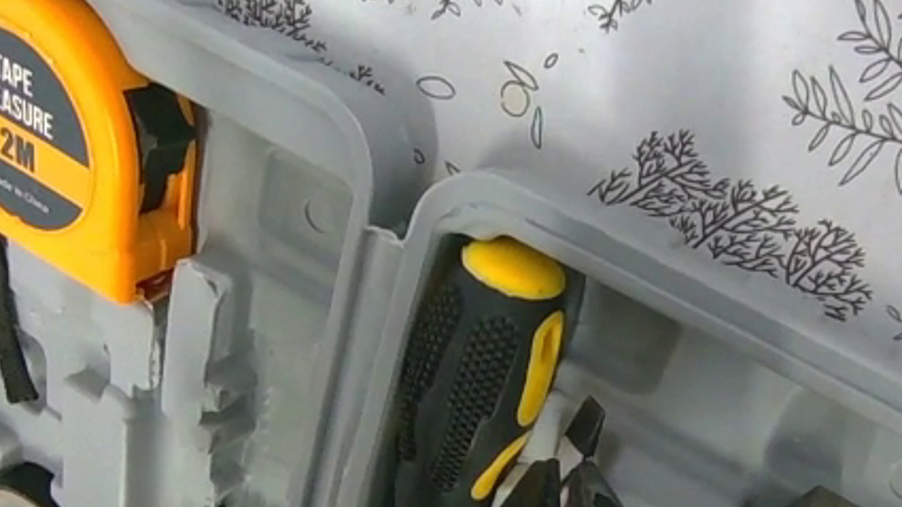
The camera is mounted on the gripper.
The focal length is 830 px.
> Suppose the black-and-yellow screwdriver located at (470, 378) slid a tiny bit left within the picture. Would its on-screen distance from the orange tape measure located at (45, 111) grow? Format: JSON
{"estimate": "no"}
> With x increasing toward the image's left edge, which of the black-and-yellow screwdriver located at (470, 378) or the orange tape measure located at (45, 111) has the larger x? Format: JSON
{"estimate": "the orange tape measure"}
